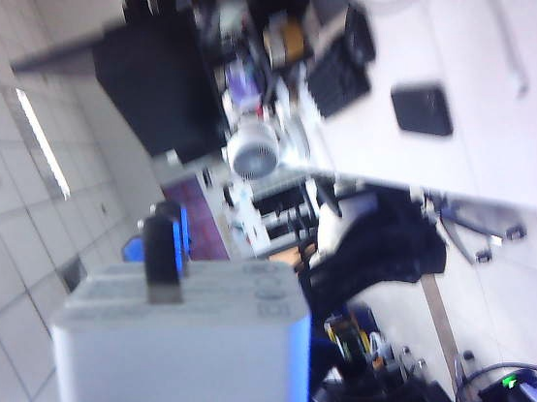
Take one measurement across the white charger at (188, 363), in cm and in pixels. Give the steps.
Real size ≈ 4.5 cm
Edge pixels: (57, 363), (307, 363)
Apparent size = 307 - 57 = 250 px
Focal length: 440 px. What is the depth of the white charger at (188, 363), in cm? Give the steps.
Depth = focal length * real size / apparent size = 440 * 4.5 / 250 = 7.9 cm
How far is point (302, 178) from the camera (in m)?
3.686
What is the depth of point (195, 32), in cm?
113.0
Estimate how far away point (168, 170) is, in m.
5.507
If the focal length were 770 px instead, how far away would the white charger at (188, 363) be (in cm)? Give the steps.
Depth = focal length * real size / apparent size = 770 * 4.5 / 250 = 13.9 cm
